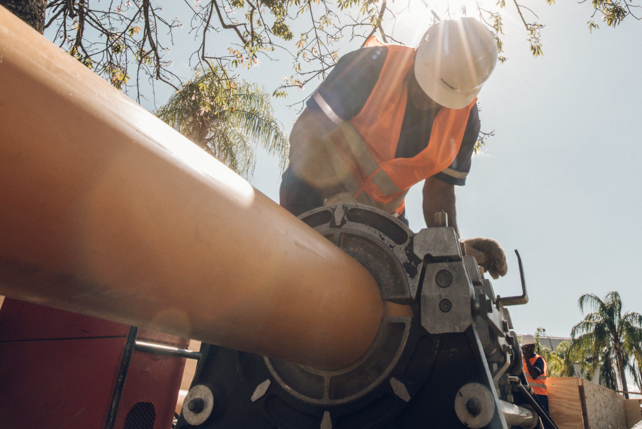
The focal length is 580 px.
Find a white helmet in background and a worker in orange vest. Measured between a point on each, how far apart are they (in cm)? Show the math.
White helmet in background: at (455, 60), depth ~ 154.7 cm
Worker in orange vest: at (395, 129), depth ~ 160.2 cm
Difference across the image ~ 23.3 cm
Depth difference = 160.2 - 154.7 = 5.5 cm
Total distance = sqrt(difference across the image**2 + depth difference**2) = sqrt(23.3**2 + 5.5**2) = 23.9 cm
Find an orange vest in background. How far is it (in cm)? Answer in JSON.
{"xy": [383, 139], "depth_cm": 159.0}
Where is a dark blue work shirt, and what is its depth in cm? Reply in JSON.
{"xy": [415, 119], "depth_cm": 170.5}
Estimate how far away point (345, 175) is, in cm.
157.9
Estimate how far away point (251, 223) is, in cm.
77.6
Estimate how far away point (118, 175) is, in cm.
67.2
